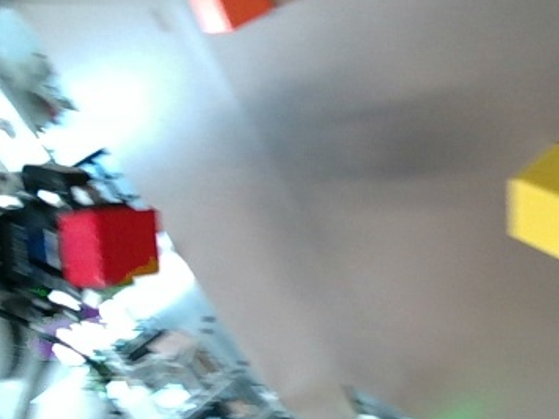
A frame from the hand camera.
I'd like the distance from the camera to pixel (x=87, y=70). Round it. ~46 inches.
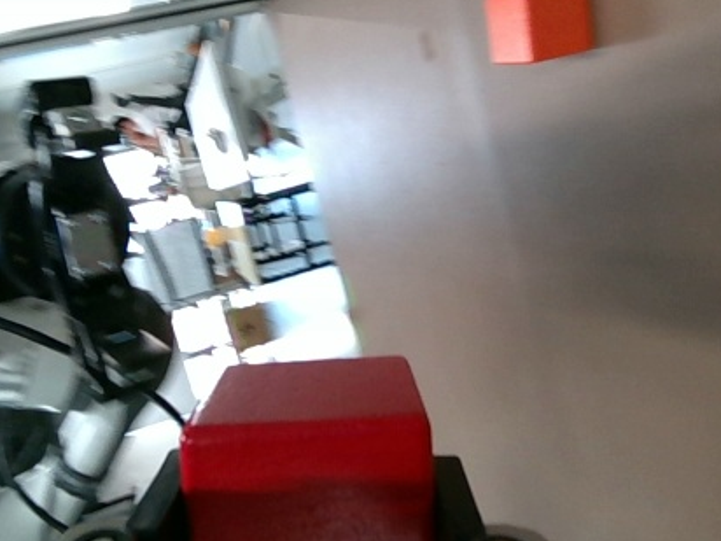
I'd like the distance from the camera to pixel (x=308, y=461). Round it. ~5 inches.
